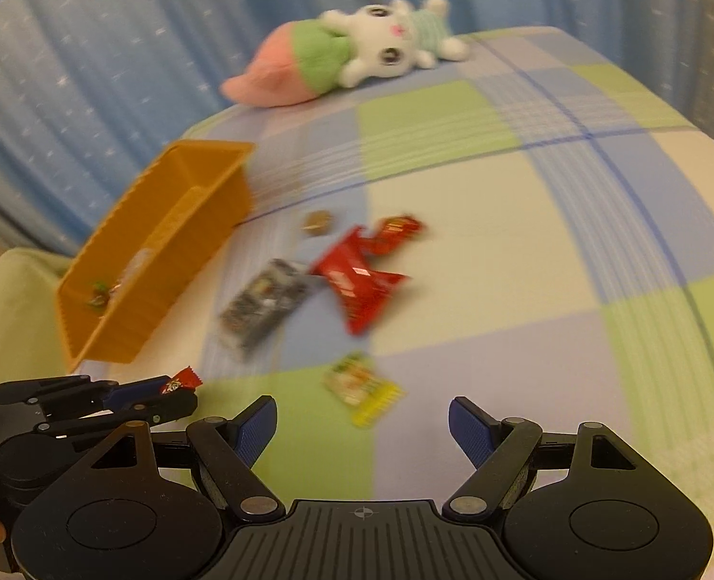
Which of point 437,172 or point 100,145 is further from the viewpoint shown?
point 100,145

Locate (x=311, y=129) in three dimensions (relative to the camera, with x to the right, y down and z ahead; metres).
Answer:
(-0.058, -0.207, 0.426)

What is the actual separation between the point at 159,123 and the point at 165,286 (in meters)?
0.661

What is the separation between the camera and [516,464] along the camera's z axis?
0.067m

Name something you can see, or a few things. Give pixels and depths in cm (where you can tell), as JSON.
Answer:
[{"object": "yellow-green candy", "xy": [362, 385], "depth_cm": 19.7}, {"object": "red candy", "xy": [180, 381], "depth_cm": 22.1}, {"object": "orange bin", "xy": [159, 245]}]

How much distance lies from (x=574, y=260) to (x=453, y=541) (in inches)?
8.36

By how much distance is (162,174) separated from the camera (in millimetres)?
411

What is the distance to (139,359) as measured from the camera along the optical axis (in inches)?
11.76

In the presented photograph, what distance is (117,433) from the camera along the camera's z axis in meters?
0.072

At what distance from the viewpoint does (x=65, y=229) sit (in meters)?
0.933

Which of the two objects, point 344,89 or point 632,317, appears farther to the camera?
point 344,89

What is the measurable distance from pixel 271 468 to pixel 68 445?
0.405 ft

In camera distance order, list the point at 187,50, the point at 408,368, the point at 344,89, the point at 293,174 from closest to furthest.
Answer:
1. the point at 408,368
2. the point at 293,174
3. the point at 344,89
4. the point at 187,50

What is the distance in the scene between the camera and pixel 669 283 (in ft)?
0.547

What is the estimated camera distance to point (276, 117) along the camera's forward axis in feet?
1.627

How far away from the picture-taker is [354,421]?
0.197 m

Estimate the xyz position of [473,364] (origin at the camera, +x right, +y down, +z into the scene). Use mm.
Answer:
(66, 42, 192)

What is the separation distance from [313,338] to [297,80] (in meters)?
0.373
